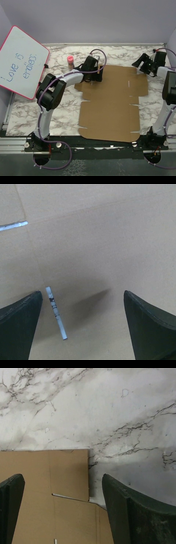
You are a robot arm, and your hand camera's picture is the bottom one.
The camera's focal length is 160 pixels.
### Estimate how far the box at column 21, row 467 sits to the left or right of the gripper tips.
Left 6.6 cm

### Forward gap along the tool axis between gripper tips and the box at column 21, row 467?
6.3 cm

